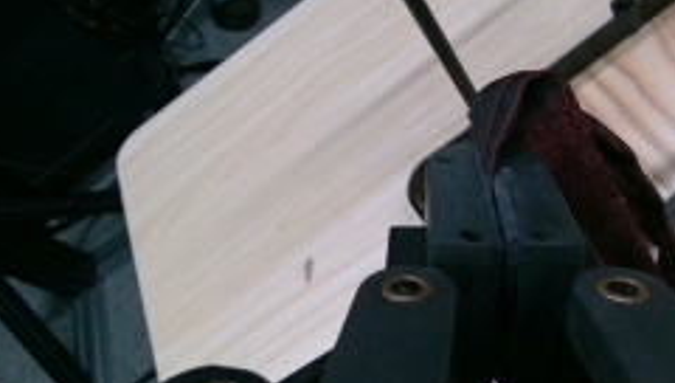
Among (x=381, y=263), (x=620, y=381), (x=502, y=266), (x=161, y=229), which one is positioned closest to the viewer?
(x=620, y=381)

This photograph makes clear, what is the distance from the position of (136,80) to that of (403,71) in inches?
48.70

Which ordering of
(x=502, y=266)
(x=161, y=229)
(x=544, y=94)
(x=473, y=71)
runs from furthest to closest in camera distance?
(x=161, y=229)
(x=473, y=71)
(x=544, y=94)
(x=502, y=266)

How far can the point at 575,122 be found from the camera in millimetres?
120

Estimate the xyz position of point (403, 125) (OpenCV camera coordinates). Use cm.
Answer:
(4.1, -4.0, 36.7)

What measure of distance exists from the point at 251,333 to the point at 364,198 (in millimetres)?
99

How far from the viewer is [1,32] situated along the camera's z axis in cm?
129.6

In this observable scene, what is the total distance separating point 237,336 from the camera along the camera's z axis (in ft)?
1.18

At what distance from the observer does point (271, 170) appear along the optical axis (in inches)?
16.11

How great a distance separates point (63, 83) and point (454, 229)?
1477 mm

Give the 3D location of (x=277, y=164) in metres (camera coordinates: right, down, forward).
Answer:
(-0.037, -0.017, 0.409)

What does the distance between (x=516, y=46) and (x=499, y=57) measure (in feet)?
0.04

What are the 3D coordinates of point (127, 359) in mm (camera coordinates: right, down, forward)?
(-407, 333, 1289)

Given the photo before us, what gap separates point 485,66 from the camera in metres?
0.35

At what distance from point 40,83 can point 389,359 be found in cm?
148.2

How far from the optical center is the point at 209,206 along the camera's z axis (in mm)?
424

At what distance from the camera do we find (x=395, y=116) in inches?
14.72

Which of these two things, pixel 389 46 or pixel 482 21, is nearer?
pixel 482 21

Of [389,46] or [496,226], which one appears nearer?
[496,226]

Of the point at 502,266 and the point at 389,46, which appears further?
the point at 389,46

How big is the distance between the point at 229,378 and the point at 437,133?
0.974 feet

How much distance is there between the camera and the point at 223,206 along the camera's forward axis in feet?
1.36

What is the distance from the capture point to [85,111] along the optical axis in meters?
1.48
